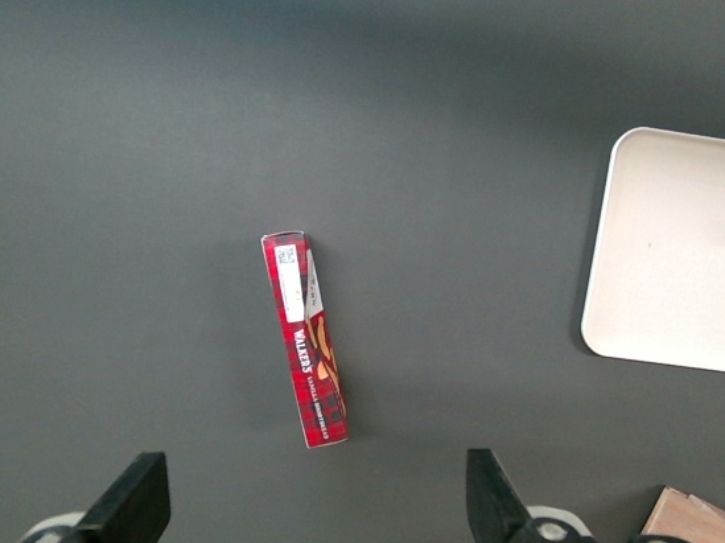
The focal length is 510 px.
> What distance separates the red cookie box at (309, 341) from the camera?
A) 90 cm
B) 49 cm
B) 49 cm
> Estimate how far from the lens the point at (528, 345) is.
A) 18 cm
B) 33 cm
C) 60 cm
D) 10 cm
C) 60 cm
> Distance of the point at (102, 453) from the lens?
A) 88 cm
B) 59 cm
B) 59 cm
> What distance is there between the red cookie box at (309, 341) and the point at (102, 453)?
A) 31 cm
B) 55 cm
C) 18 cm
A) 31 cm
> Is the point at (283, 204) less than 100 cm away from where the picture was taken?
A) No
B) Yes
B) Yes
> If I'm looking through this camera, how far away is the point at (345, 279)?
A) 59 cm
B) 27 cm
A) 59 cm
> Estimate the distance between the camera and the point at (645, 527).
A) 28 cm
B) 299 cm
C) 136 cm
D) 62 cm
D) 62 cm
